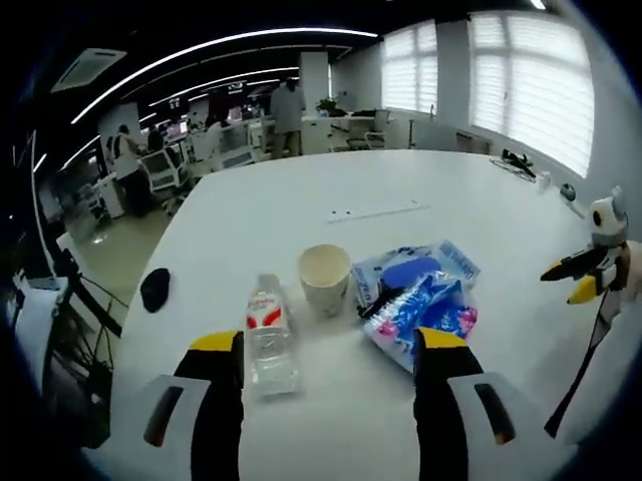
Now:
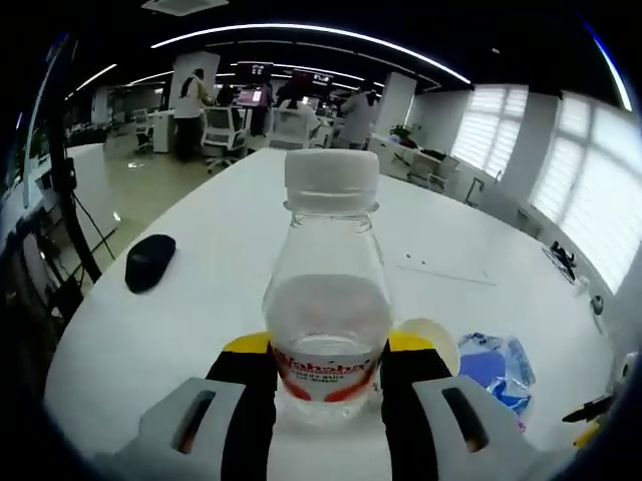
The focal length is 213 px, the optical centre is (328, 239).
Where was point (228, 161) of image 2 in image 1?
[181, 197]
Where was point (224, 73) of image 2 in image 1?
[146, 116]
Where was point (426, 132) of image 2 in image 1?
[354, 95]
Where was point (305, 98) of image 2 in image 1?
[230, 111]
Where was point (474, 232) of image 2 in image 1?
[404, 171]
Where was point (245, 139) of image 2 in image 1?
[188, 171]
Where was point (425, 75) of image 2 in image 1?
[333, 44]
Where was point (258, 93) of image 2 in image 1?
[184, 124]
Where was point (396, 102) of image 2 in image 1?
[315, 78]
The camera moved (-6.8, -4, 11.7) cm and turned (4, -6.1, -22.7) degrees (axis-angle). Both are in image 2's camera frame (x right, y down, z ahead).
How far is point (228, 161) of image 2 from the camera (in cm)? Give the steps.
In image 1: (181, 197)
Lens distortion: too large to triangulate
Estimated depth ~ 234.5 cm
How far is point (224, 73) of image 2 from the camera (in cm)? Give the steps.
In image 1: (146, 116)
Lens distortion: too large to triangulate
Estimated depth ~ 256.3 cm
